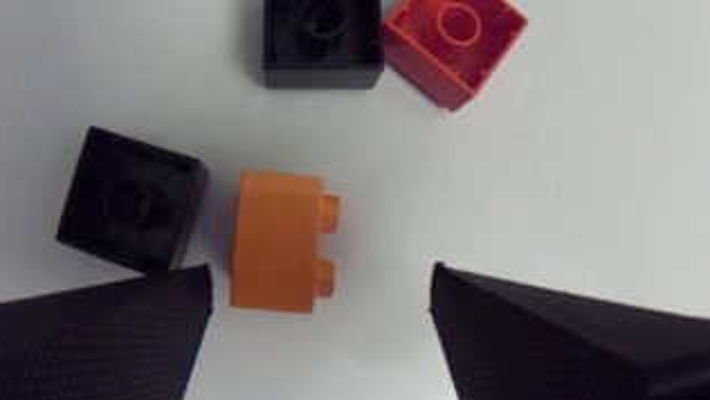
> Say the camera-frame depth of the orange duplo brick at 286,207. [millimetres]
It's about 115 mm away.
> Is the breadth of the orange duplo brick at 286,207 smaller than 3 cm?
Yes
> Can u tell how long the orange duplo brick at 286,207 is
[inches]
Roughly 1.2 in.
